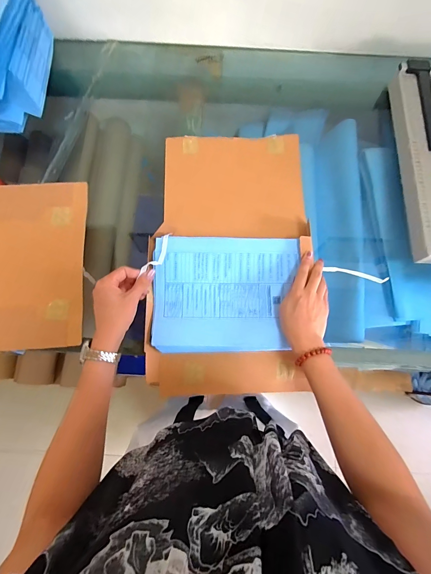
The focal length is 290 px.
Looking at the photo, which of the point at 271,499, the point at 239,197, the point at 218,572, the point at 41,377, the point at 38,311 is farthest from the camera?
the point at 41,377

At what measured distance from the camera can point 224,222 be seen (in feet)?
2.182

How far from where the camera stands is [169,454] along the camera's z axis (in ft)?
1.061

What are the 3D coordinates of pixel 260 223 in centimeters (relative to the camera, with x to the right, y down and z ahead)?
(10.1, -14.4, 65.8)

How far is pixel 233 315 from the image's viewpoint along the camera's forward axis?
21.45 inches

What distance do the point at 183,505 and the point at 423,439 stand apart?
168.8 cm

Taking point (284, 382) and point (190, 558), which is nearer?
point (190, 558)

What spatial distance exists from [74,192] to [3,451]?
1526mm

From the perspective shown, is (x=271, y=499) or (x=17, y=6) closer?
(x=271, y=499)

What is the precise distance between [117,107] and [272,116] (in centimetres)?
53.9

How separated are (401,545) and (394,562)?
0.080 m

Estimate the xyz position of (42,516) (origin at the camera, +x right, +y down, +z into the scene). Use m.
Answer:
(-0.206, 0.272, 0.346)

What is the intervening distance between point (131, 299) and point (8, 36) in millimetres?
568

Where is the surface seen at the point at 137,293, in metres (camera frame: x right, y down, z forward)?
(-0.125, 0.010, 0.466)

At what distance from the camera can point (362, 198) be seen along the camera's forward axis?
0.748 m

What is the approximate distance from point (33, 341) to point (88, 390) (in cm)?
15.1

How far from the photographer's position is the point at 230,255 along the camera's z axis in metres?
0.556

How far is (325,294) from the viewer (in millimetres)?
532

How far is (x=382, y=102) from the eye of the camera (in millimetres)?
778

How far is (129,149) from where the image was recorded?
3.263ft

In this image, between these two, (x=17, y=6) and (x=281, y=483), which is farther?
(x=17, y=6)

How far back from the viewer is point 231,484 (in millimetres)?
267

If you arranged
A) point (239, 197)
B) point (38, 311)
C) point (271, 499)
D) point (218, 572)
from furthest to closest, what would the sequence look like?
point (239, 197) → point (38, 311) → point (271, 499) → point (218, 572)
